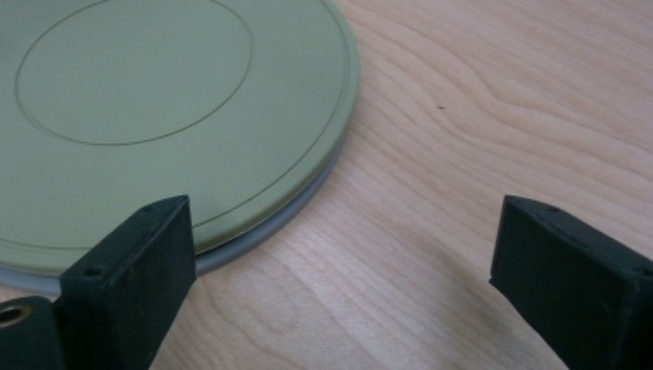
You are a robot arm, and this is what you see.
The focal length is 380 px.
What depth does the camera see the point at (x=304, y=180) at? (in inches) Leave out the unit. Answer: 4.7
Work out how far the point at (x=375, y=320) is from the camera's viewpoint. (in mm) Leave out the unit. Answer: 106
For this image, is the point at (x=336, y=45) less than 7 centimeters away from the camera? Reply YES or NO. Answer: NO
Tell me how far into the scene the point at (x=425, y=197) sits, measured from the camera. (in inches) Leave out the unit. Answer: 5.0
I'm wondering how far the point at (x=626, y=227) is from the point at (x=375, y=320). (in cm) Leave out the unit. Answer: 9.0
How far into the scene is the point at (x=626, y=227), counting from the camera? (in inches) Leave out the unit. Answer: 5.0
